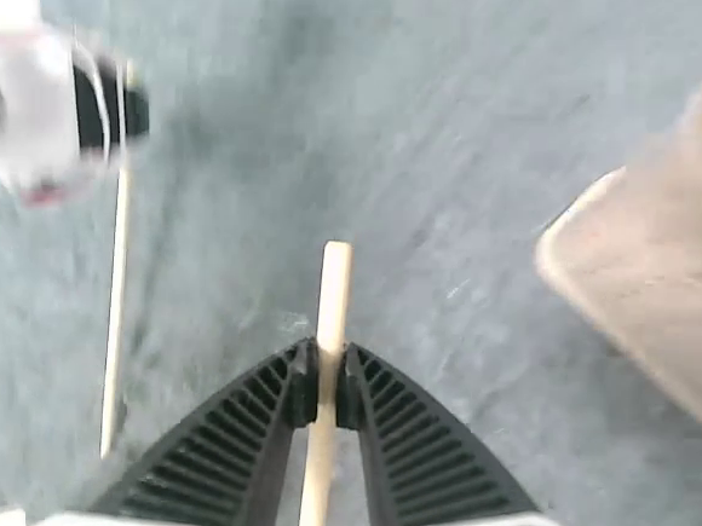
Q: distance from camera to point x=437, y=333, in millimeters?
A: 295 mm.
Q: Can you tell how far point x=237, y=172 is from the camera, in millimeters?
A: 324 mm.
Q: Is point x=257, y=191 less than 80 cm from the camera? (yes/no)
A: Yes.
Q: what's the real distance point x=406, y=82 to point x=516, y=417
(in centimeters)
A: 19.7 cm.
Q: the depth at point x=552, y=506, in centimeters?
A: 27.5 cm.
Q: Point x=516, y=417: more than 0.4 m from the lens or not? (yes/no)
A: No.
